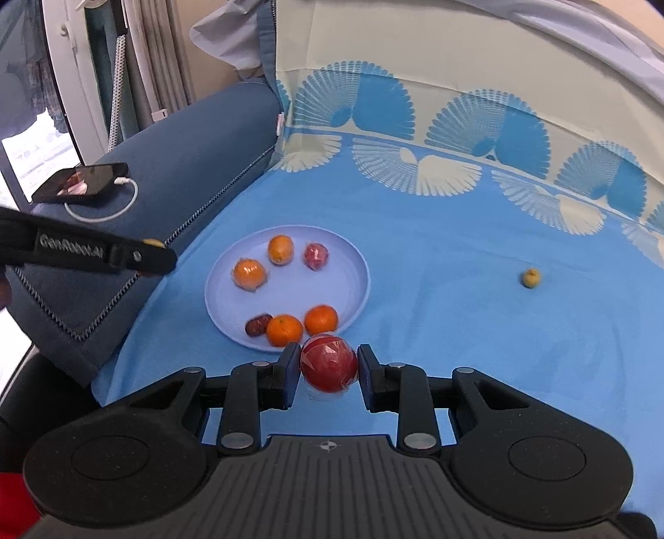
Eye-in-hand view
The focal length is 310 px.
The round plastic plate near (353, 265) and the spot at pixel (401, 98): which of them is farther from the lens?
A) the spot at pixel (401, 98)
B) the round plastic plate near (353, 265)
A)
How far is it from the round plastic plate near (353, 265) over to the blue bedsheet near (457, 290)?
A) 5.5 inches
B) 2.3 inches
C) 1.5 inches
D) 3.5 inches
A)
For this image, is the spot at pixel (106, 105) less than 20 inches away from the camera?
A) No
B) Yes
A)
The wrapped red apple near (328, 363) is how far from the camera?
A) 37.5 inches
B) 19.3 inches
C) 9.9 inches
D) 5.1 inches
D)
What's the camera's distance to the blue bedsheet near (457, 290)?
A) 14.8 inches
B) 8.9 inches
A)
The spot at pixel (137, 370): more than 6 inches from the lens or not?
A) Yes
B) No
A)
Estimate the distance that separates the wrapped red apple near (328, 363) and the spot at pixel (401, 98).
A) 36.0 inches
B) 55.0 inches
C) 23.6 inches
C)
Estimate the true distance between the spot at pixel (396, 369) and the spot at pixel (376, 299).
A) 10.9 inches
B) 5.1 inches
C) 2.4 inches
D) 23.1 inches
A)
